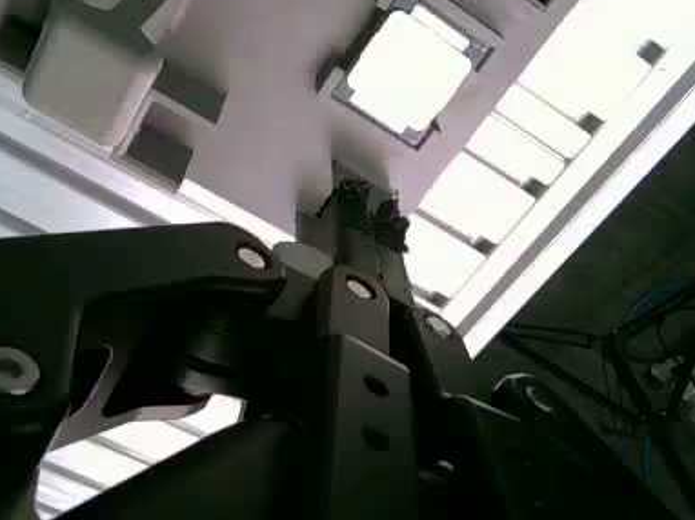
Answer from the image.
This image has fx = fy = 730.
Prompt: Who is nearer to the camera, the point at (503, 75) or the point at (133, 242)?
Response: The point at (133, 242).

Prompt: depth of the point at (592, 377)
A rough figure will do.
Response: 1.43 m.

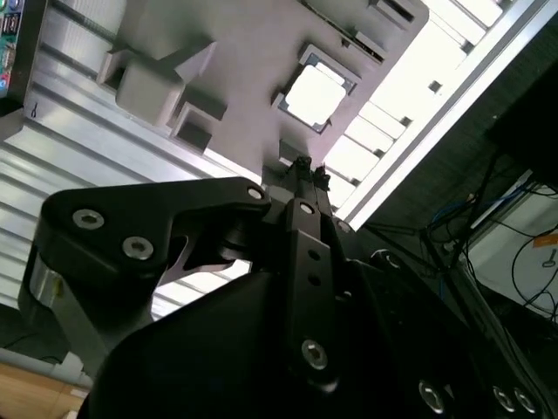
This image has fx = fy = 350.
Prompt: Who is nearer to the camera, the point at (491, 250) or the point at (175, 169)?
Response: The point at (175, 169).

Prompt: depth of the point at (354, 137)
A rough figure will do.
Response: 0.35 m.

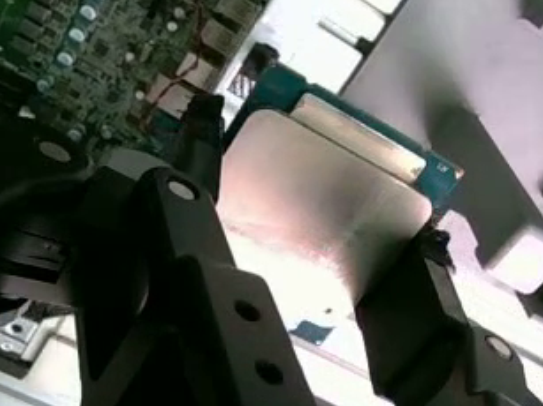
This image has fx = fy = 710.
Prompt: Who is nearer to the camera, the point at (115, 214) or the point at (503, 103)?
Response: The point at (115, 214).

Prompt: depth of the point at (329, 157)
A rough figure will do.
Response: 0.14 m.

